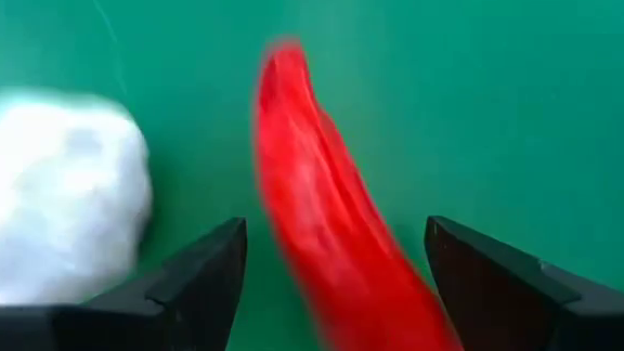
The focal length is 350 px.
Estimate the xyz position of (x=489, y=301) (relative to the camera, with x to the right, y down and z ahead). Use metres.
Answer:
(0.038, 0.027, 0.077)

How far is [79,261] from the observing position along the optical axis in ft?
0.279

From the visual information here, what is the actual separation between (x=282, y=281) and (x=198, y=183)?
4.6 cm

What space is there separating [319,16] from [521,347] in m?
0.124

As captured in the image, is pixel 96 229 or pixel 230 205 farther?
pixel 230 205

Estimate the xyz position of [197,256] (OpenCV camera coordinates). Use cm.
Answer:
(-2.6, 1.8, 7.8)

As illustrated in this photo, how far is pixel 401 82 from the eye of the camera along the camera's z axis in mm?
135

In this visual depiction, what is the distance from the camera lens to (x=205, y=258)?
76mm

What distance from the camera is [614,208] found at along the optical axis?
0.429 ft

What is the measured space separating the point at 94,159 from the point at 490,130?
133mm

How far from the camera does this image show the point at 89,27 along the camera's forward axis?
0.441 ft

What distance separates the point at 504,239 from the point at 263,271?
3.40 inches

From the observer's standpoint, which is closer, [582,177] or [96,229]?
[96,229]

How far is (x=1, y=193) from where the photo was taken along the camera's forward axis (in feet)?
0.272

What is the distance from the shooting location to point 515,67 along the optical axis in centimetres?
13.8

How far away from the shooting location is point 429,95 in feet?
0.442

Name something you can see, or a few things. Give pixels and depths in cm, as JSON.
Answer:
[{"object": "red pepper", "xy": [326, 251], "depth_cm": 10.9}]
